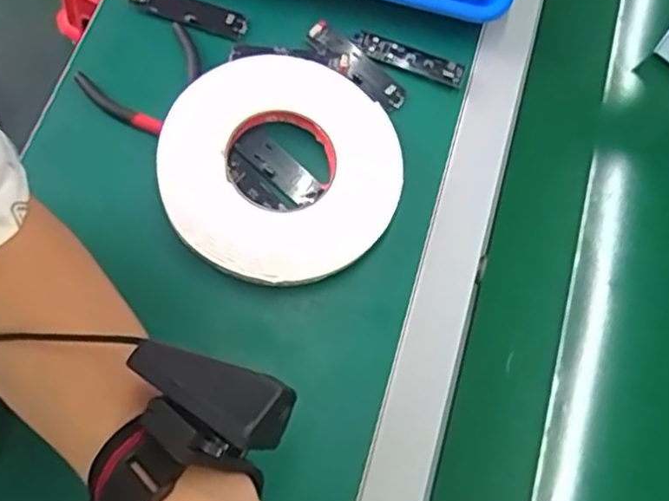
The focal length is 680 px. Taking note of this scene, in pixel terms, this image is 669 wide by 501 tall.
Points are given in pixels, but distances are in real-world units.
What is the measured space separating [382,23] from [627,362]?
480 mm

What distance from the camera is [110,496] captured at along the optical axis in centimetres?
29.3

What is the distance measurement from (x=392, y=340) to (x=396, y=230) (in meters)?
0.083

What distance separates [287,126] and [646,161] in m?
0.364

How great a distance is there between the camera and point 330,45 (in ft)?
1.718

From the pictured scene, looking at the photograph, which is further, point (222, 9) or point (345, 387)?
point (222, 9)

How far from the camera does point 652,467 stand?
761mm

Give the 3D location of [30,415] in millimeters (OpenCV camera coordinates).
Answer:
(-159, 86, 363)

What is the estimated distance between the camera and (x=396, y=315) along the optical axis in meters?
0.479

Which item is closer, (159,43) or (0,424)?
(0,424)

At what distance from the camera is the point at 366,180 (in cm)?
48.6

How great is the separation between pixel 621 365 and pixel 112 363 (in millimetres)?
619

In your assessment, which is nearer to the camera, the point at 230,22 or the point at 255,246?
the point at 255,246

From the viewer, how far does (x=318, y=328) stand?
0.478m

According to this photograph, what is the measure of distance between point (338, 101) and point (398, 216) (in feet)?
0.316

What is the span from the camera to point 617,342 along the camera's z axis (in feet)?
2.496

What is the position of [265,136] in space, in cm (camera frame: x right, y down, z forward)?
(-5.1, -8.5, 50.2)

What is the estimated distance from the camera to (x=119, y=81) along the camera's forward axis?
50.7 cm

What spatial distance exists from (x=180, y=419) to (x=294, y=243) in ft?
0.647

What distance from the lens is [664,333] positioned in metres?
0.721

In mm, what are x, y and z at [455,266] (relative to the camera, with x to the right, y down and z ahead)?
(90, 12, 500)
